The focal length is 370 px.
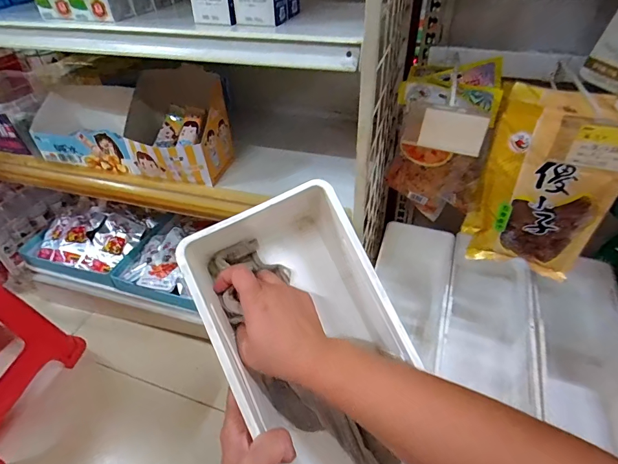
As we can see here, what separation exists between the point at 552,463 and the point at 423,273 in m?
0.573

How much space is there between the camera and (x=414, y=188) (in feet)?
2.165

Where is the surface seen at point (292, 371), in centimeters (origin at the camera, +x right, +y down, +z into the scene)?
(-1.3, 11.5, 30.1)

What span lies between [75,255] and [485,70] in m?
0.929

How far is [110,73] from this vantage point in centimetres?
79.7

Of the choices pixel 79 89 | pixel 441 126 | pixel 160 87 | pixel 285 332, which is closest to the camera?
pixel 285 332

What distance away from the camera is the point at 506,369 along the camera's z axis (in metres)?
0.647

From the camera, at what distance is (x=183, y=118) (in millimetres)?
655

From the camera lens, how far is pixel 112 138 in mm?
614

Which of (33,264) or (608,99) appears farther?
(33,264)

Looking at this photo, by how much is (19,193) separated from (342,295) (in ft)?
3.431

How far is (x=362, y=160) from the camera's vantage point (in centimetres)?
40.3

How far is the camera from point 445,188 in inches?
25.33

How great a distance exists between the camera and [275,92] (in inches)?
32.82

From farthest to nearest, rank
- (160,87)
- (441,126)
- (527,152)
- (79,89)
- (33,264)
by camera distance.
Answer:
(33,264) → (79,89) → (160,87) → (527,152) → (441,126)

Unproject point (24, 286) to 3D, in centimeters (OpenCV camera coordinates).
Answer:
(-76.9, 14.6, 98.8)

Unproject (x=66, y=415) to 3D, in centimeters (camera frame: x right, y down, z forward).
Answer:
(-49.0, 37.1, 73.9)

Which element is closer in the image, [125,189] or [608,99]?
[608,99]

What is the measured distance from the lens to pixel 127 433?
2.349 feet

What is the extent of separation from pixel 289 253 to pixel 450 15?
0.510m

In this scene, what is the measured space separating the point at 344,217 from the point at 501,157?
0.309 m

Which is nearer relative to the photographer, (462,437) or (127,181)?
(462,437)

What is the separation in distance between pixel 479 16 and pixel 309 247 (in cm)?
51.0
